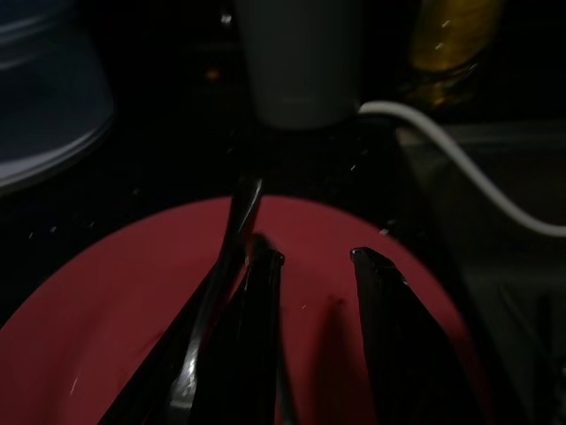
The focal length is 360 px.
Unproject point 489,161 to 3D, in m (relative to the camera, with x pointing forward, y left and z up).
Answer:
(0.352, -0.203, 0.050)

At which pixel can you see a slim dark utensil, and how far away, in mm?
(231, 238), 208 mm

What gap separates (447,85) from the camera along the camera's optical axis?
0.360 metres

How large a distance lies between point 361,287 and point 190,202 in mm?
194

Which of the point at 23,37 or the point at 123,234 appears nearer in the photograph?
the point at 123,234

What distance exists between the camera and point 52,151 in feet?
0.990

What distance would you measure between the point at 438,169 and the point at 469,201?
0.055m

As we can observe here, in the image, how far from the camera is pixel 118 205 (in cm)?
27.0

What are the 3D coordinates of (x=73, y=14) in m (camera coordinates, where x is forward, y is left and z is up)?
(0.300, 0.179, 0.167)

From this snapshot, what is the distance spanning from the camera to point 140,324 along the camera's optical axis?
18.2 centimetres

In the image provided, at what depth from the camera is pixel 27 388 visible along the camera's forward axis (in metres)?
0.156

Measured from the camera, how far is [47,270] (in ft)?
0.735

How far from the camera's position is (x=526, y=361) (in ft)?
1.224

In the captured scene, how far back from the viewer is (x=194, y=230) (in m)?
0.220

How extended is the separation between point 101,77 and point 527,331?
52.7cm

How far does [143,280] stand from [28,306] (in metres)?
0.055

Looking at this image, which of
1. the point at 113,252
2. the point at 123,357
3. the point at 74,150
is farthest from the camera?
the point at 74,150

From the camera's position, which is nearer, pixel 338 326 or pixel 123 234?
pixel 338 326
